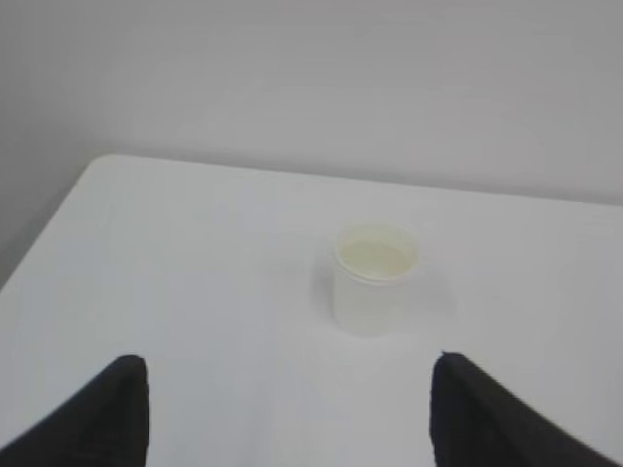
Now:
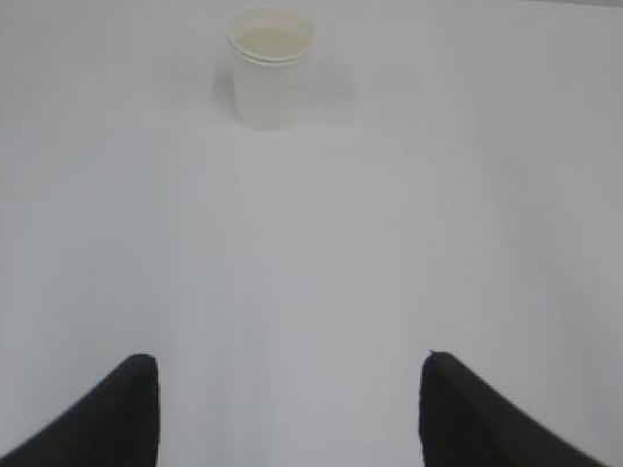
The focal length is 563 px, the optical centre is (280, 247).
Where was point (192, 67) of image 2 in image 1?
[292, 264]
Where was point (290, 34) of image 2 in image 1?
[393, 250]
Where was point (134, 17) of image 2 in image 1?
[243, 211]
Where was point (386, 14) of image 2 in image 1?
[487, 219]
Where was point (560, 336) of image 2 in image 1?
out of view
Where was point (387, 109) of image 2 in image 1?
[490, 323]
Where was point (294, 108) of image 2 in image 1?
[392, 318]
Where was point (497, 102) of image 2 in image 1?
[612, 325]
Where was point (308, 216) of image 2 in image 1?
[403, 444]
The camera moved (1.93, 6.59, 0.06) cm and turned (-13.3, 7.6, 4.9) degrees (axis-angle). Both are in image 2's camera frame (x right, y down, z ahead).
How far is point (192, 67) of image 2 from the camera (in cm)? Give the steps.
In image 1: (292, 264)
Lens distortion: small
Without the rotation = (292, 264) rotated by (13.3, -7.6, -4.9) degrees = (212, 134)
Shift in y = 134 - 67 = 67 px
Pixels from centre = 134 - 247 = -113 px
Depth = (focal length × move down - pixels from centre × move ahead) / shift = (563 × 6.59 - (-113) × 0.06) / 67 = (3710.17 - (-6.78)) / 67 = 3716.95 / 67 = 55.5 cm
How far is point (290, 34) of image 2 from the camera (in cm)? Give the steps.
In image 1: (393, 250)
Lens distortion: small
Without the rotation = (393, 250) rotated by (13.3, -7.6, -4.9) degrees = (313, 111)
Shift in y = 111 - 34 = 77 px
Pixels from centre = 111 - 247 = -136 px
Depth = (focal length × move down - pixels from centre × move ahead) / shift = (563 × 6.59 - (-136) × 0.06) / 77 = (3710.17 - (-8.16)) / 77 = 3718.33 / 77 = 48.3 cm
